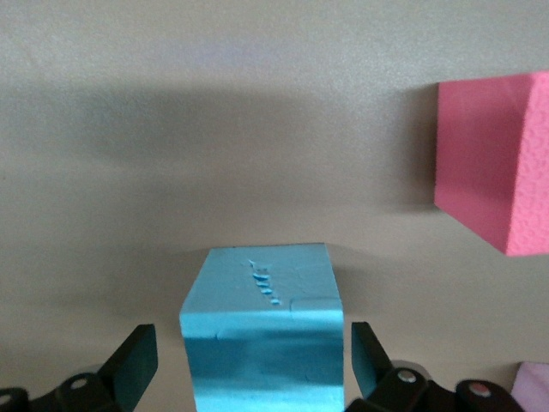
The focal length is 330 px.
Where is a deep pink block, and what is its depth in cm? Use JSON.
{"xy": [492, 141], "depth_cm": 11.6}
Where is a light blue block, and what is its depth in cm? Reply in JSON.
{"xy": [262, 318], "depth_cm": 11.9}
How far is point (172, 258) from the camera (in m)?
0.180
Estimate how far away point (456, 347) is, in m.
0.194
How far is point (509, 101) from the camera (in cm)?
10.6
